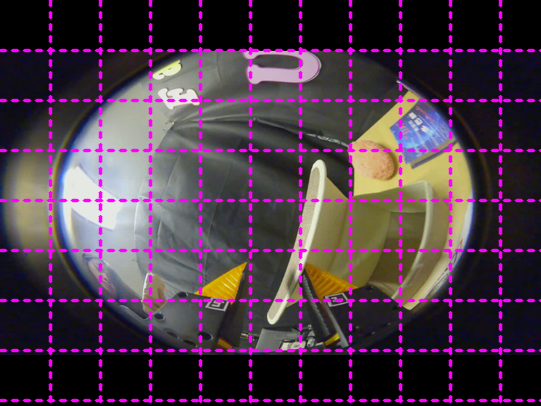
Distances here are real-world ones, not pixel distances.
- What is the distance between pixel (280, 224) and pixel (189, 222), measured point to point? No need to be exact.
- 490 millimeters
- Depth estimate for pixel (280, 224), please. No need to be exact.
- 666 millimeters
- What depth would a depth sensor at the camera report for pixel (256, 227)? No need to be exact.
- 661 millimeters
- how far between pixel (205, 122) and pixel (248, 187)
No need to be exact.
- 696 millimeters
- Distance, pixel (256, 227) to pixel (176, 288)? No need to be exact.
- 779 millimeters
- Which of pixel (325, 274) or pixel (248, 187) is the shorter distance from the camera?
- pixel (325, 274)
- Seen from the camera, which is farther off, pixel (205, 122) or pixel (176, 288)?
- pixel (205, 122)
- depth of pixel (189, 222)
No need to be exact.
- 649 millimeters
